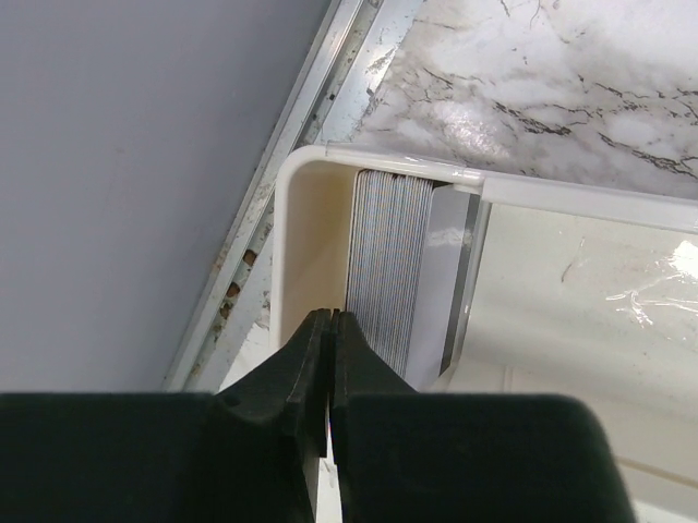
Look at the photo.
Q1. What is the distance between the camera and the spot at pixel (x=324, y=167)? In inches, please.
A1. Somewhere near 5.9 in.

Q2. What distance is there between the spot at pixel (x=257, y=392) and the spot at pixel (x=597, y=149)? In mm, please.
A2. It comes to 156 mm.

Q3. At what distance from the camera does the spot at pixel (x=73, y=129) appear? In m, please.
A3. The depth is 0.144 m.

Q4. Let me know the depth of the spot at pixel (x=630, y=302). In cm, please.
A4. 16.6 cm or so.

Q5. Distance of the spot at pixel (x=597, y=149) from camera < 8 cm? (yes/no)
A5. No

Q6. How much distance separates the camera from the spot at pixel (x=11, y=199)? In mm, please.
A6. 140 mm.

